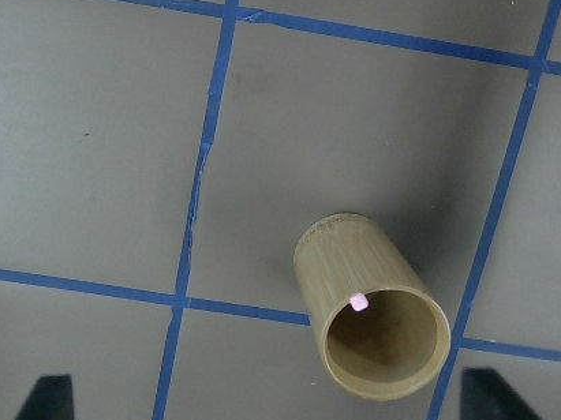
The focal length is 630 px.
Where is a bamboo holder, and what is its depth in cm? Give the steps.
Pixel: (384, 351)
Edge pixels: (305, 232), (419, 387)
Size in pixels = √((419 - 305)² + (387 - 232)²) = 192 px
True size ≈ 14.2 cm
Distance from the camera = focal length · true size / size in pixels = 630 · 14.2 / 192 = 46.6 cm
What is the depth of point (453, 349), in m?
0.538
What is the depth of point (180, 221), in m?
0.510
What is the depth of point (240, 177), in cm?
50.1
